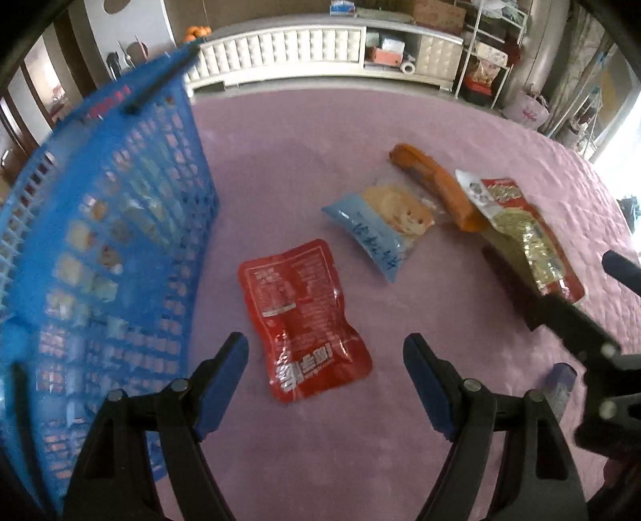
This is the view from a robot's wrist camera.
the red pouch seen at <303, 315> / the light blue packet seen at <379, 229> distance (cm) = 6.8
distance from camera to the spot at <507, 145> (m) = 0.223
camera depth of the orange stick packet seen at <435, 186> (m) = 0.167
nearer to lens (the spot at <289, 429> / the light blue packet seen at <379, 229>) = spot at <289, 429>
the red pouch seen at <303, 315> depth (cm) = 13.6
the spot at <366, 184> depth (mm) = 184
